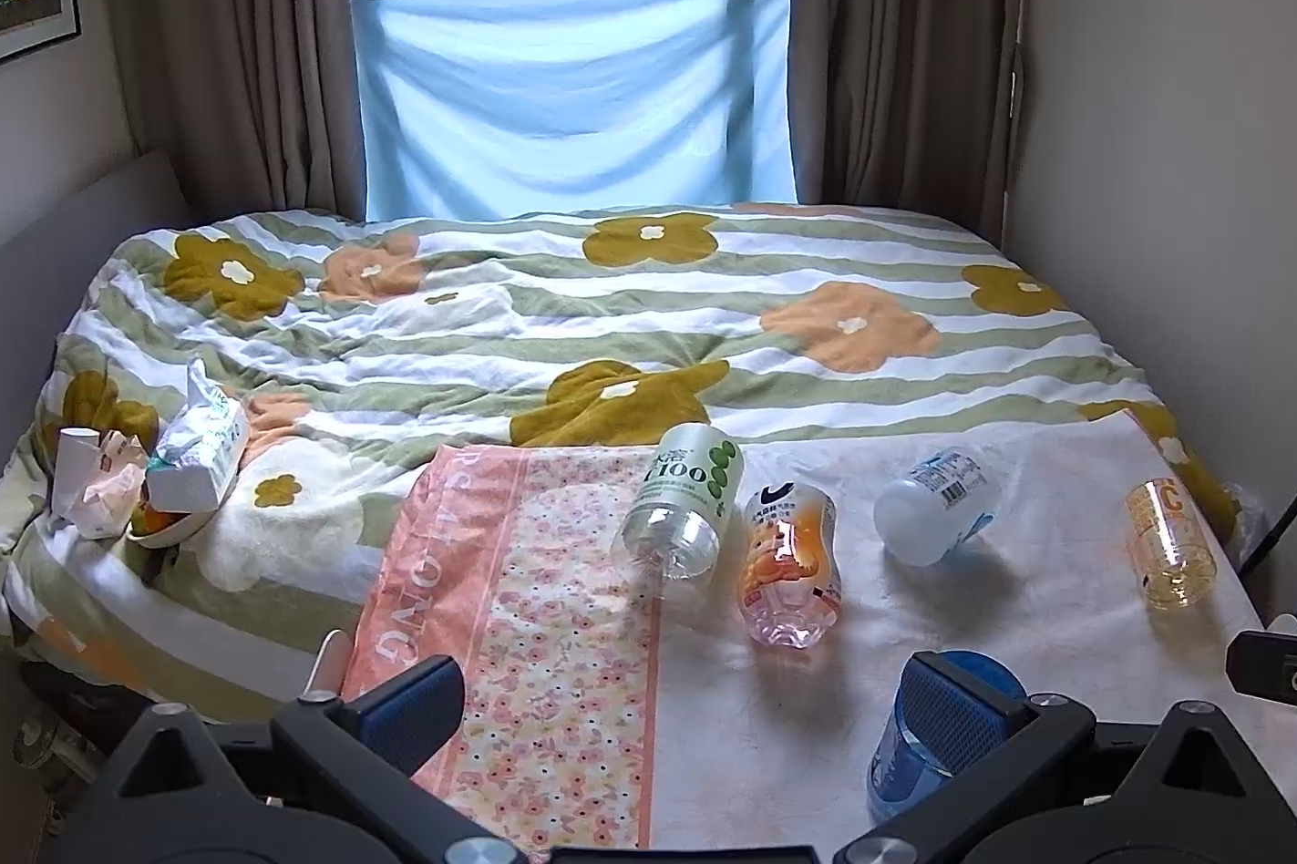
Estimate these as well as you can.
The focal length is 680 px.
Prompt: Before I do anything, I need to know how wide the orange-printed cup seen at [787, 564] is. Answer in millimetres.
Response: 54 mm

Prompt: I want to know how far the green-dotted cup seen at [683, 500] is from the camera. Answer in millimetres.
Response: 403 mm

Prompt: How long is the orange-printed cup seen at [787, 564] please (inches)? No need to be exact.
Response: 4 in

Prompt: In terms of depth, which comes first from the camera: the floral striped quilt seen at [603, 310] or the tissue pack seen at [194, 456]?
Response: the tissue pack

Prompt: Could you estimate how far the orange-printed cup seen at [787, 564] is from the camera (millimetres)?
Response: 367 mm

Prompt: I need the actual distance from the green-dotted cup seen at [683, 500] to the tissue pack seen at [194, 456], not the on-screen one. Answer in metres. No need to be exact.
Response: 0.65 m

